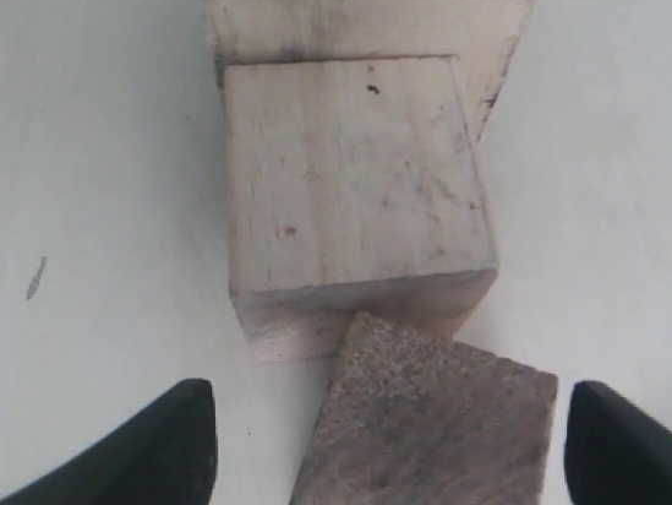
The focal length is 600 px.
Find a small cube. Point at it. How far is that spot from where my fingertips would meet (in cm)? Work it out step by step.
Where the fingertips would meet: pixel (387, 415), depth ≈ 12.0 cm
Small cube: pixel (422, 457), depth ≈ 12.1 cm
Ahead = object depth - fingertip depth = 12.1 - 12.0 = 0.1 cm
Right of the fingertips ≈ 0.7 cm
Down from the fingertips ≈ 0.9 cm
Total distance = sqrt(ahead^2 + right^2 + down^2) = sqrt(0.1^2 + 0.7^2 + 0.9^2) = 1.1 cm
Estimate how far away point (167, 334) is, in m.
0.18
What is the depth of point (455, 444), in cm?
12.2
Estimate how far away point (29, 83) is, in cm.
20.8
